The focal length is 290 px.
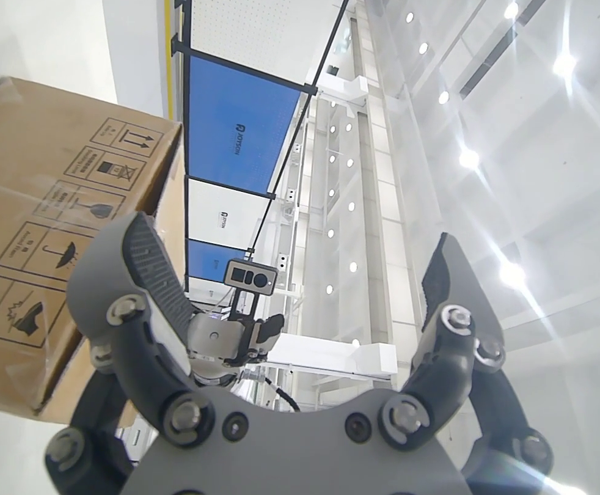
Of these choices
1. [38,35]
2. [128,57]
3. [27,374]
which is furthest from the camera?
[128,57]

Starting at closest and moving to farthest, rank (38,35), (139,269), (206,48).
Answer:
(139,269), (38,35), (206,48)

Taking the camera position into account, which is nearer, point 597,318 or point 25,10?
point 25,10

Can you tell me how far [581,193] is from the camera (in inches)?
162.23

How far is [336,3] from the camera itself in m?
1.80

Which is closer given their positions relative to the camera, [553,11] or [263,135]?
[263,135]

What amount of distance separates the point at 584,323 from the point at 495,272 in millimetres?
1793

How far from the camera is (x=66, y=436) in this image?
0.07 metres

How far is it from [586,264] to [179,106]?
5838 mm

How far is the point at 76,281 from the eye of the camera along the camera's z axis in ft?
0.26

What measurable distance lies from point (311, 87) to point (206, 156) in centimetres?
139.6

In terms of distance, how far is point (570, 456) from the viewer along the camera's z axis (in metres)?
4.26

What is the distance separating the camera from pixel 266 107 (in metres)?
2.54

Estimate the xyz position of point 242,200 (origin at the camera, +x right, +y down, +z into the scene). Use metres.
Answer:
(-0.718, -0.600, 3.666)

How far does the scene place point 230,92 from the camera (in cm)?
242.8

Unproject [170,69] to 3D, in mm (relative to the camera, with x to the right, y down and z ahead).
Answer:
(-1041, -1413, 2170)

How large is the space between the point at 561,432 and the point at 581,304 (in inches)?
82.18

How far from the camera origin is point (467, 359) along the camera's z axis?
2.76 inches

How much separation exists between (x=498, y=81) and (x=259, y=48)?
555.9cm

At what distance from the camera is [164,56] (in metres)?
1.97

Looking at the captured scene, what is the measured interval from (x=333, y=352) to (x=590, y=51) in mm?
7190

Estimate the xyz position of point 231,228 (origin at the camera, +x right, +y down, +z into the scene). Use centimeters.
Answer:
(-98.4, -28.0, 423.5)

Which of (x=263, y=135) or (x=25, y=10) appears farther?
(x=263, y=135)
